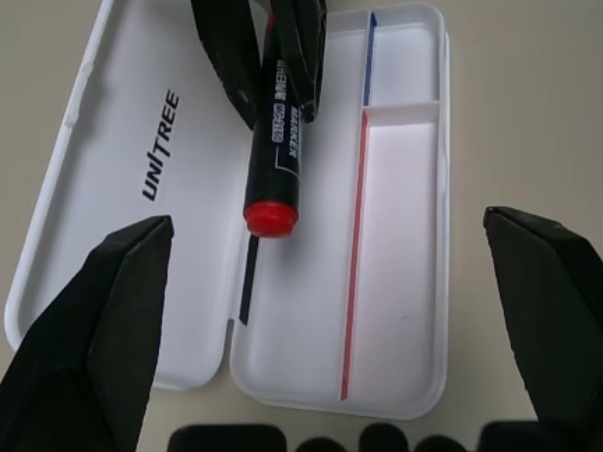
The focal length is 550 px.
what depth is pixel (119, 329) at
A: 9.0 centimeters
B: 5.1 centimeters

A: 9.0 centimeters

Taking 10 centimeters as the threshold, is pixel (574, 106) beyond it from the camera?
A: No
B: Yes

B: Yes

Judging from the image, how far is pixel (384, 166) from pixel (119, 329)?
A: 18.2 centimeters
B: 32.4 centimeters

A: 18.2 centimeters

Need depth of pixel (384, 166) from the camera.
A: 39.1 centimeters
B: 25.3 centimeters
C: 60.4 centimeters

B: 25.3 centimeters

